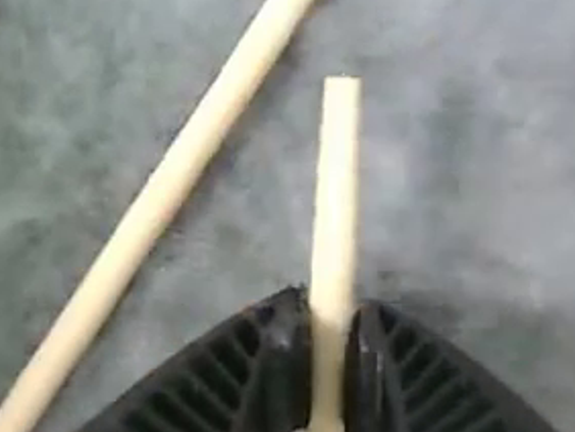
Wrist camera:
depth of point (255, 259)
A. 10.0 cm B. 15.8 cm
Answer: B
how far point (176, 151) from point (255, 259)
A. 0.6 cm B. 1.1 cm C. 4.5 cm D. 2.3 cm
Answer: D
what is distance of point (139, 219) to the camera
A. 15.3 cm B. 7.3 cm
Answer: A
